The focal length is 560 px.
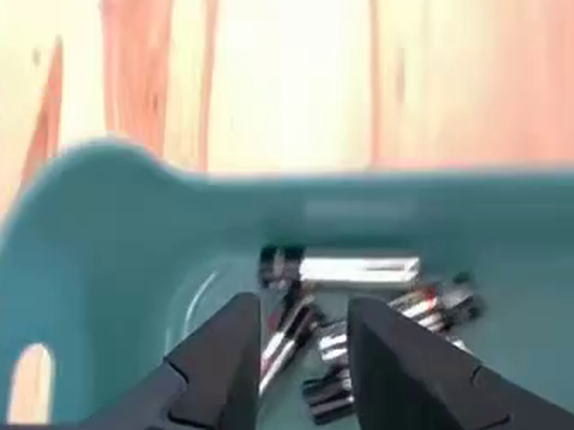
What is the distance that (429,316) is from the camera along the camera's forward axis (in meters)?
0.163

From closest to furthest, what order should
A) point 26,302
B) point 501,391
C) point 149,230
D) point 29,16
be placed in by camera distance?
point 501,391 < point 26,302 < point 149,230 < point 29,16

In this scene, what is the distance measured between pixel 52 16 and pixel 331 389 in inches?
7.11

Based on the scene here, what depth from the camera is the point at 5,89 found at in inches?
8.57

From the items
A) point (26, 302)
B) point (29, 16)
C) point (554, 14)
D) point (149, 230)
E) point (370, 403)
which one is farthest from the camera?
point (29, 16)

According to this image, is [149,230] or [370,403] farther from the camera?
[149,230]

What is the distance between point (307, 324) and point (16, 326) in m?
0.081

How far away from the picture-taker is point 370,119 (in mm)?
189

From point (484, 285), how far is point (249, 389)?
108 mm

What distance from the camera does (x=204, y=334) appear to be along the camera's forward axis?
83 mm

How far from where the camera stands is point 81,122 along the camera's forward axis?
0.208m

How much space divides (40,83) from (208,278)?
0.109 meters

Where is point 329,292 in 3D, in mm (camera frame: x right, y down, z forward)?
(13, 24, 170)

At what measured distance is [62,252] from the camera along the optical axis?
139 mm

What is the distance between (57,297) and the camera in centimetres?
14.1

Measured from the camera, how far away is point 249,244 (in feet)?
0.584

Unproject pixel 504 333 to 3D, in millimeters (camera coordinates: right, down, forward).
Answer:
(63, 34, 163)

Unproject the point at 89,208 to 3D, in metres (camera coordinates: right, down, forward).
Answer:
(-0.050, -0.002, 0.139)

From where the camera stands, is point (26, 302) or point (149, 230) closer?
point (26, 302)

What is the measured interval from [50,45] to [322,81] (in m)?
0.112

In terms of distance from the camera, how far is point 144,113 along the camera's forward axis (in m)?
0.204

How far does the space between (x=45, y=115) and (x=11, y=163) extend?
0.075ft

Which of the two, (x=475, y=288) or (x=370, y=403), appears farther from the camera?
(x=475, y=288)
